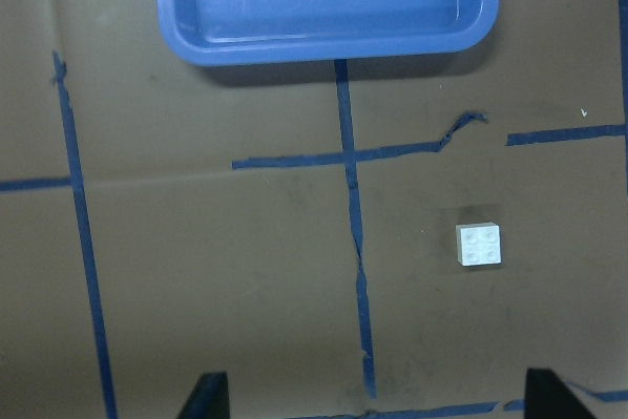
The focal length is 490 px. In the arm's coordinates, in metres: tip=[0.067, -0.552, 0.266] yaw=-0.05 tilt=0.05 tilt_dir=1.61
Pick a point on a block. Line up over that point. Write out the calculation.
Block: at (477, 238)
Where the gripper would land: (354, 253)
Offset right in the image ≈ 0.101 m
Offset up in the image ≈ 0.014 m
Image right, in the arm's axes = (cos(yaw), sin(yaw)) = (cos(-0.05), sin(-0.05)) = (0.999, -0.050)
Image up, in the arm's axes = (-sin(yaw), cos(yaw)) = (0.050, 0.999)
Move = offset right * image right + offset up * image up = 0.101 * (0.999, -0.050) + 0.014 * (0.050, 0.999) = (0.102, 0.009) m
Target = tip + move = (0.067, -0.552) + (0.102, 0.009) = (0.169, -0.543) m
Length of the move = sqrt(0.102^2 + 0.009^2) = 0.102 m
Lined up already (within 0.02 m)? 0.102 >= 0.02, so no
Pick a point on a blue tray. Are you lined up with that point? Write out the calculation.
Blue tray: at (232, 9)
Where the gripper would land: (354, 253)
Offset right in the image ≈ -0.099 m
Offset up in the image ≈ 0.209 m
Image right, in the arm's axes = (cos(yaw), sin(yaw)) = (cos(-0.05), sin(-0.05)) = (0.999, -0.050)
Image up, in the arm's axes = (-sin(yaw), cos(yaw)) = (0.050, 0.999)
Move = offset right * image right + offset up * image up = -0.099 * (0.999, -0.050) + 0.209 * (0.050, 0.999) = (-0.088, 0.214) m
Target = tip + move = (0.067, -0.552) + (-0.088, 0.214) = (-0.021, -0.338) m
Length of the move = sqrt((-0.088)^2 + 0.214^2) = 0.231 m
Lined up (within 0.02 m)? 0.231 >= 0.02, so no
